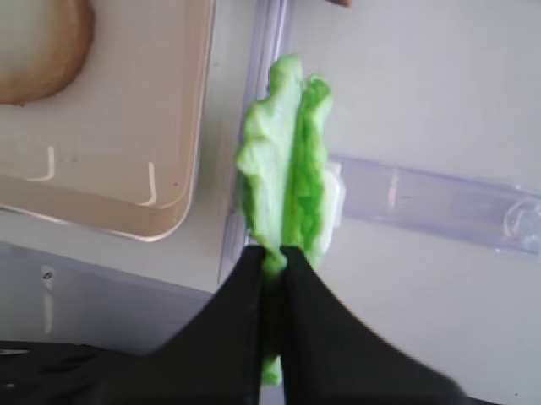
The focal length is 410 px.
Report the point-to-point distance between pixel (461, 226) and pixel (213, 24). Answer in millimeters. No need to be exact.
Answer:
171 mm
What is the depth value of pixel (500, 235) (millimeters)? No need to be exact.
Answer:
224 mm
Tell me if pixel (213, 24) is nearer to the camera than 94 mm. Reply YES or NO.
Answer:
NO
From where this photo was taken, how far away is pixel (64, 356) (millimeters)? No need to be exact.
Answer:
508 mm
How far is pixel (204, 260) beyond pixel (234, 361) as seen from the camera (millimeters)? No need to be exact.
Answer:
190 mm
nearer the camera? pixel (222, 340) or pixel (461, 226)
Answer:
Pixel (222, 340)
